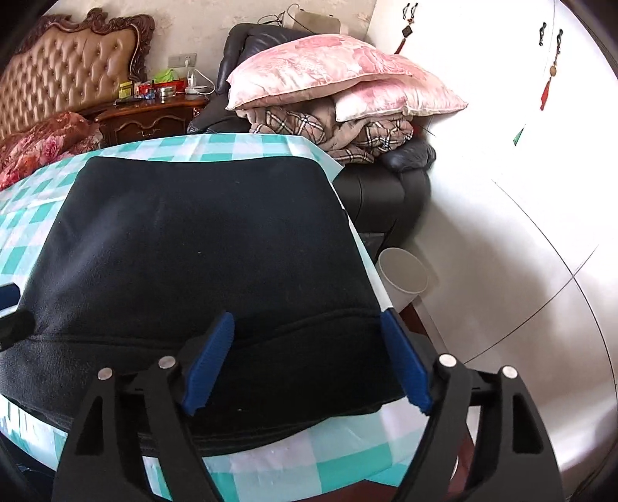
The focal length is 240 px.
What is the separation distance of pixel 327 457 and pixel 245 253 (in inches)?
6.67

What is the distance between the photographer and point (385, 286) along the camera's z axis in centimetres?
92.4

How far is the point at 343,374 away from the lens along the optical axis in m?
0.12

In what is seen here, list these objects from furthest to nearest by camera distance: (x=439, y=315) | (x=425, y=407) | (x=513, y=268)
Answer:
(x=439, y=315) > (x=513, y=268) > (x=425, y=407)

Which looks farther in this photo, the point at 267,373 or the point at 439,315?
the point at 439,315

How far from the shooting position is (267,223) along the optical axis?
198 mm

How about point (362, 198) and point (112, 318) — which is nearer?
point (112, 318)

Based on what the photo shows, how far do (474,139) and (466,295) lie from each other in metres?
0.63

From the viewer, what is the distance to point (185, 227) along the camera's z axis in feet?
0.59

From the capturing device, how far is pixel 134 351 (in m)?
0.10

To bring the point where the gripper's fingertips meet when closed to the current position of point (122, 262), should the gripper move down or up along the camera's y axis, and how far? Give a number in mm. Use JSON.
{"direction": "up", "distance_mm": 31}

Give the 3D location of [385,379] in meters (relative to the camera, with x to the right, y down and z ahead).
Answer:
(0.043, 0.070, 0.117)

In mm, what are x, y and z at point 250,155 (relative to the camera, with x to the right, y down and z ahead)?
(-109, -188, 419)

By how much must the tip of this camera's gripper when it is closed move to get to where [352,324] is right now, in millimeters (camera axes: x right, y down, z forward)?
(24, 4, 6)

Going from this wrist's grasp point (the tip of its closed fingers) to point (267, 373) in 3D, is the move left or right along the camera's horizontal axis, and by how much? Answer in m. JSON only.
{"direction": "left", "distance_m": 0.022}

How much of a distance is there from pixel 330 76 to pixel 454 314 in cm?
101.4

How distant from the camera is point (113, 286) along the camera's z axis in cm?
12.6

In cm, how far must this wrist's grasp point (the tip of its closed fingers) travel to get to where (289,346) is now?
1.8

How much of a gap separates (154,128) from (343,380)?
1.24 metres

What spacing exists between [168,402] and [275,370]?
6.8 cm

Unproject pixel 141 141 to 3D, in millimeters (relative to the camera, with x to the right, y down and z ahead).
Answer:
(-399, -272, 427)

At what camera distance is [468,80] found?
0.63 meters

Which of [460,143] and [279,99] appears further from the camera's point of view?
[460,143]

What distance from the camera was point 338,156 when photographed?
0.77 meters

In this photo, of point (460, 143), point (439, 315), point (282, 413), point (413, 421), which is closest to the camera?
point (282, 413)

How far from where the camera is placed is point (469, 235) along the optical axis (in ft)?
2.61

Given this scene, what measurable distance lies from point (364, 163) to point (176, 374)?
0.91 metres
